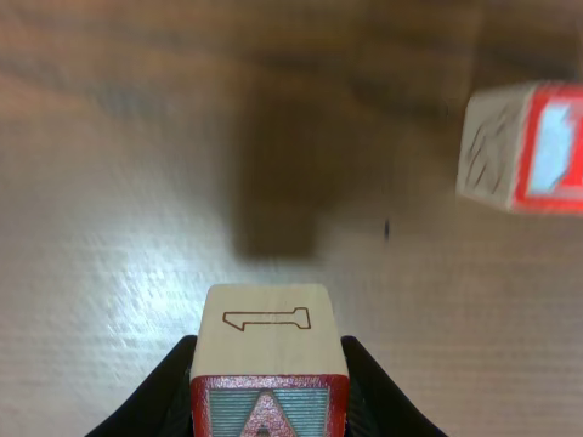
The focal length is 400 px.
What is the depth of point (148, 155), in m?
0.13
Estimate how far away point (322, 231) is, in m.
0.13
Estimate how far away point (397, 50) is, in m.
0.12
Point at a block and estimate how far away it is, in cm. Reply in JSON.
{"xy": [270, 380], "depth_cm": 7.5}
